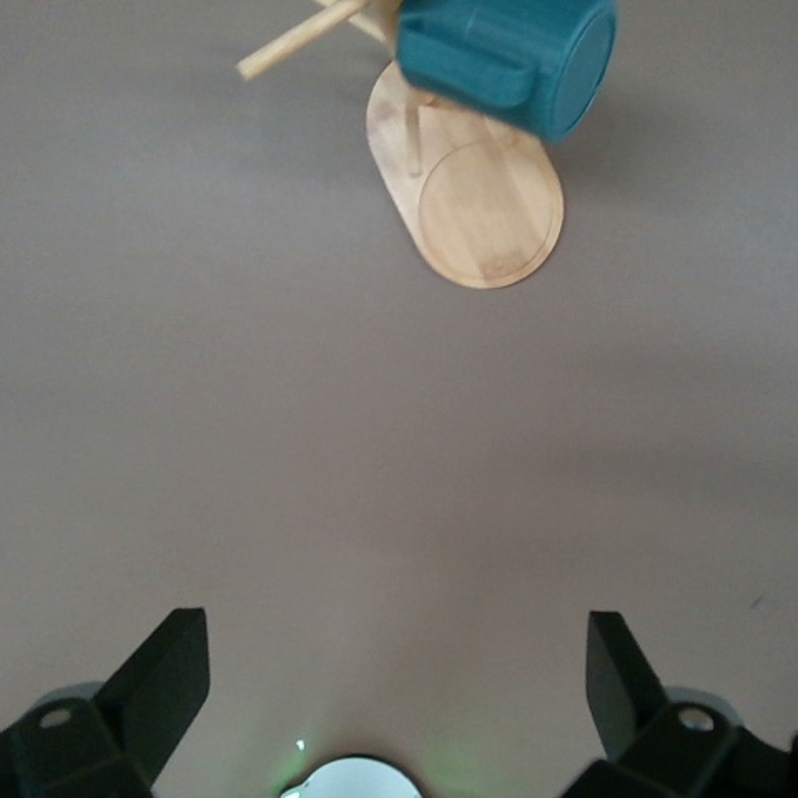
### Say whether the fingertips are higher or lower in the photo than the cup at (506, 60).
In the photo, the fingertips appear lower than the cup at (506, 60).

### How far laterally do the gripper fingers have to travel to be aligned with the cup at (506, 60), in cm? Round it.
Approximately 4cm to the right.

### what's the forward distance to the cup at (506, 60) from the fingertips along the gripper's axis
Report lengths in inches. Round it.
About 7in.

